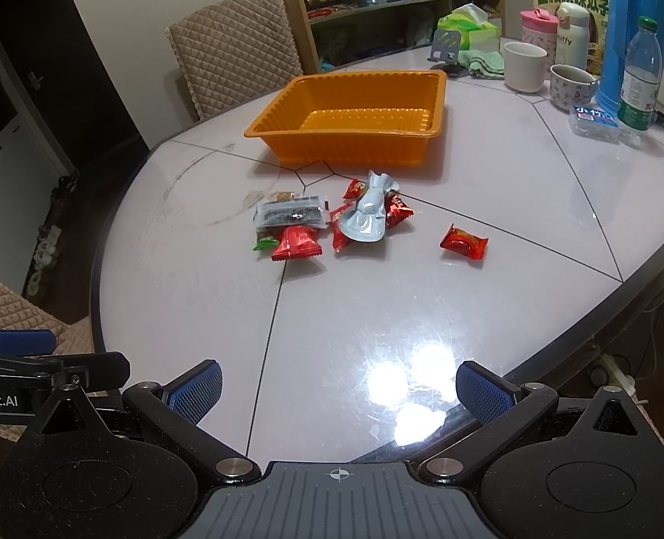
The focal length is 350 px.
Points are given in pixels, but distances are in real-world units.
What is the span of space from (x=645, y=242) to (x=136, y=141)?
3.177 m

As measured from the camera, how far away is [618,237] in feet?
1.074

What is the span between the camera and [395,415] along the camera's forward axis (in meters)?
0.278

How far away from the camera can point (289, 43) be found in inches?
44.68

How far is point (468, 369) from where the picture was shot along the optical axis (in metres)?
0.118

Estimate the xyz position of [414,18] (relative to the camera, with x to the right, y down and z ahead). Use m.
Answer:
(0.352, -1.095, 1.253)

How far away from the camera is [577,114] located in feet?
1.437

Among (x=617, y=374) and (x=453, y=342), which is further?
(x=617, y=374)

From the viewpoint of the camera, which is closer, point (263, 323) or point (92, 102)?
point (263, 323)

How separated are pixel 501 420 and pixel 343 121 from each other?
58.5 cm

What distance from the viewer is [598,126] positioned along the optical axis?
0.423m

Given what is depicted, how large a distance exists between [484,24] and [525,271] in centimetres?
65.0

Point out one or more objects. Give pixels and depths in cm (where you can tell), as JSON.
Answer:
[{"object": "dark packet", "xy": [292, 214], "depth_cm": 40.8}, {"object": "water bottle", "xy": [640, 75]}, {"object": "silver pouch", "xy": [368, 214], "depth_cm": 38.3}, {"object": "blue thermos", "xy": [632, 27]}, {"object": "empty orange tray", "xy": [262, 130], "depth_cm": 50.4}, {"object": "tissue box", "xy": [466, 24], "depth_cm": 63.2}]

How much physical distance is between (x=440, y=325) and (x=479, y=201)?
0.177 m

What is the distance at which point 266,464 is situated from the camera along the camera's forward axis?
0.893ft

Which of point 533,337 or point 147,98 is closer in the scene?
point 533,337

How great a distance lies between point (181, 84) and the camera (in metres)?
1.306

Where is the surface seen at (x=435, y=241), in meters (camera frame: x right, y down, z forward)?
(0.113, -0.030, 0.380)
